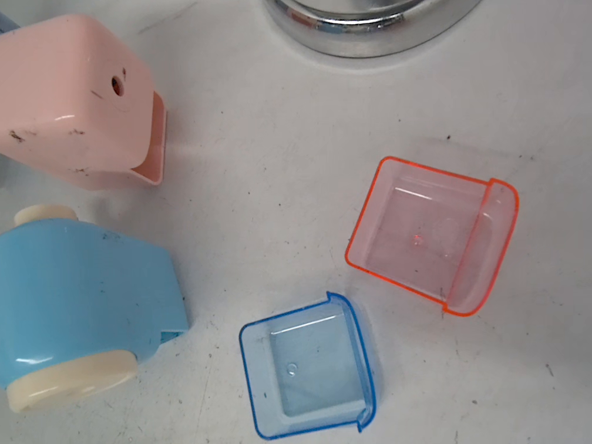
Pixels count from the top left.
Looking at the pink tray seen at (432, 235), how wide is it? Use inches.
2.9 inches
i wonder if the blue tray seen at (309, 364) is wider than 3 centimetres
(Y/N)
Y
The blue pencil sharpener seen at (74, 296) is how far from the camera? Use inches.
6.2 inches, roughly.
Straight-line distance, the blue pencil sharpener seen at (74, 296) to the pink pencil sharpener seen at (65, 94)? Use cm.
Approximately 8.2 centimetres.
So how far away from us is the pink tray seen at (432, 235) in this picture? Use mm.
Looks like 201 millimetres.
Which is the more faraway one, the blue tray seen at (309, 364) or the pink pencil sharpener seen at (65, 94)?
The blue tray, it's more distant.
